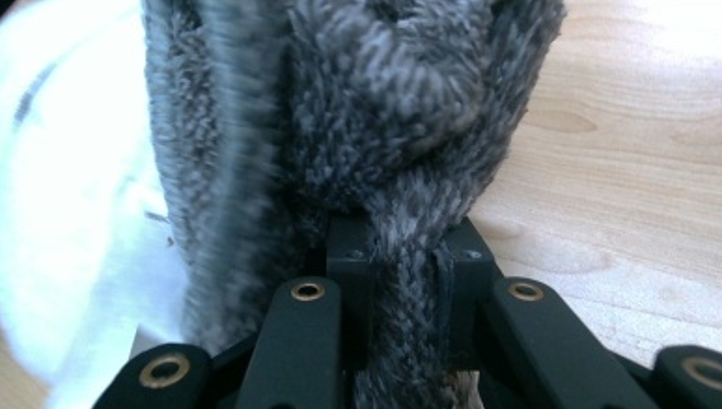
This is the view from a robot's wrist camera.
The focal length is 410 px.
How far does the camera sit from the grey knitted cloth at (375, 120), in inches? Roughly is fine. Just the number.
3
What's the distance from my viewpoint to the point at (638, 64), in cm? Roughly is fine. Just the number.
19
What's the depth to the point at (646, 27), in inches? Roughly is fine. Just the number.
8
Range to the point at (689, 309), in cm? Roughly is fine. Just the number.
14
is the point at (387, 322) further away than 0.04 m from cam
yes
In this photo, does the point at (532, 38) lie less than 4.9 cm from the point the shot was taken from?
no
